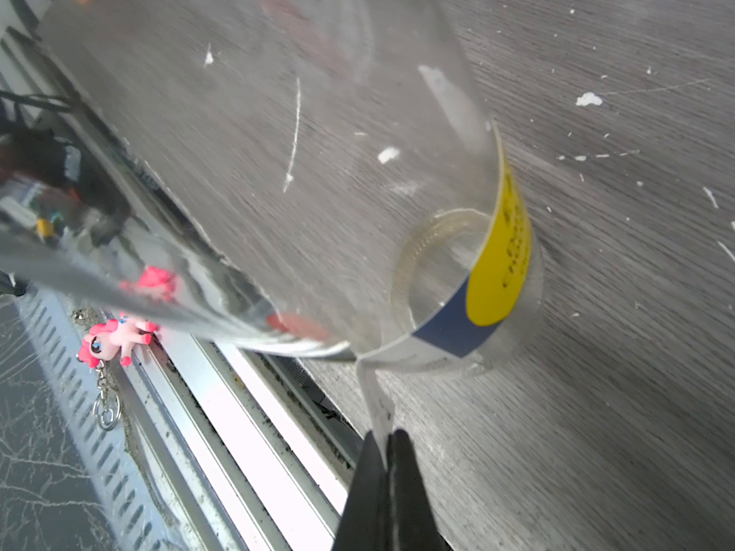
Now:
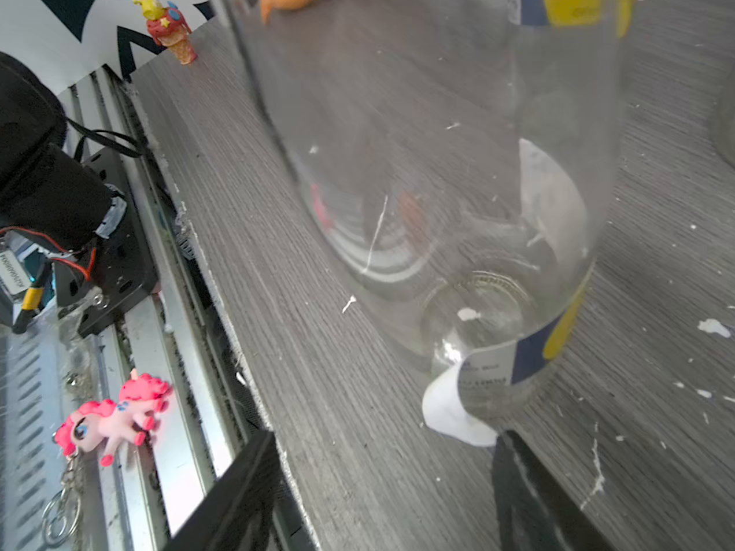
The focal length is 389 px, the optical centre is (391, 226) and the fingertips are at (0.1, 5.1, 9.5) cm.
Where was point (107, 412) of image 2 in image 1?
[113, 328]
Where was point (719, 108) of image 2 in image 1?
out of view
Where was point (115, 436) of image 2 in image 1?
[126, 342]
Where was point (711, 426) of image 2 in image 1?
[585, 182]
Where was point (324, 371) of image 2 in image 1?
[280, 241]
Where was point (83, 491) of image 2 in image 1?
[118, 388]
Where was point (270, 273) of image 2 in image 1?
[216, 179]
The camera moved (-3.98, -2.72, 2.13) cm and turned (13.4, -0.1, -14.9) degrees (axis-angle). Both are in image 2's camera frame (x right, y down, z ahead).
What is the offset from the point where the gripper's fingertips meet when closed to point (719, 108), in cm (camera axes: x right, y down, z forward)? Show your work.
Match in image 1: out of view, so can't triangulate
Depth by eye ≈ 21.4 cm
Right of the camera ≈ 18.1 cm
Down from the camera ≈ -6.0 cm
Offset = (right, down, depth) − fingertips = (18.1, -6.0, 21.4) − (0.1, 5.1, 9.5) = (18.0, -11.1, 11.9) cm
Between the fingers? no
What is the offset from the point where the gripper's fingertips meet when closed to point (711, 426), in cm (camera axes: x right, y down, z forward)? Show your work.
Match in image 1: (585, 182)
Lens distortion: small
With the camera's turn undone = (585, 182) rotated by (-13.4, 0.1, 14.9) degrees = (582, 325)
Disparity in x = 582 − 711 = -129 px
Pixels from centre = 582 − 391 = 191 px
Depth = (focal length × move right − pixels from centre × move ahead) / disparity = (389 × (-3.98) − 191 × 2.13) / (-129) = (-1548.22 − 406.83) / (-129) = -1955.05 / (-129) = 15.2 cm
Right of the camera ≈ 12.6 cm
Down from the camera ≈ 7.3 cm
Offset = (right, down, depth) − fingertips = (12.6, 7.3, 15.2) − (0.1, 5.1, 9.5) = (12.5, 2.2, 5.7) cm
Between the fingers? no
